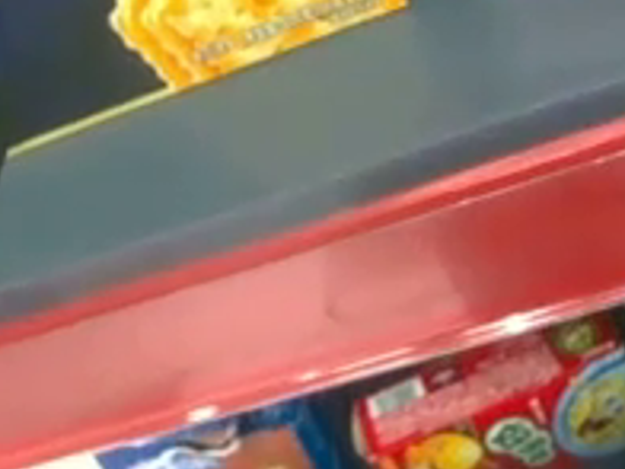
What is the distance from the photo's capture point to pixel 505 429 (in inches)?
22.97

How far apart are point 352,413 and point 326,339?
34.7 cm

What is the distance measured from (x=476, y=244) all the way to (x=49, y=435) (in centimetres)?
12.0

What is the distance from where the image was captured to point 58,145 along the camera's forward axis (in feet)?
0.981

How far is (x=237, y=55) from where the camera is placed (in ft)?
0.937

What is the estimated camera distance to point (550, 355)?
56.7 centimetres

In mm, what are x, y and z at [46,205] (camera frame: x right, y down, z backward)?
(-71, -8, -285)

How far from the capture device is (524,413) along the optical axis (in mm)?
578

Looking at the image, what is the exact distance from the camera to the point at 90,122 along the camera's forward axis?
11.74 inches

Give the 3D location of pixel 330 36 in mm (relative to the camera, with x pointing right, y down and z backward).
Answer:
(5, -53, -283)

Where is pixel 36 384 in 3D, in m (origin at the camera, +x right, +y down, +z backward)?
(-0.069, 0.037, -0.270)

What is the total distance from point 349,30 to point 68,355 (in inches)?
4.35

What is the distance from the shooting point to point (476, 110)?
245 millimetres

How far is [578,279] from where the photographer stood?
9.69 inches

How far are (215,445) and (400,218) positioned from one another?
1.267ft

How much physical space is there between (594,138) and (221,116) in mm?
99

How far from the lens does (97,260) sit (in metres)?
0.264

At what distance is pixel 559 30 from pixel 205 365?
118mm
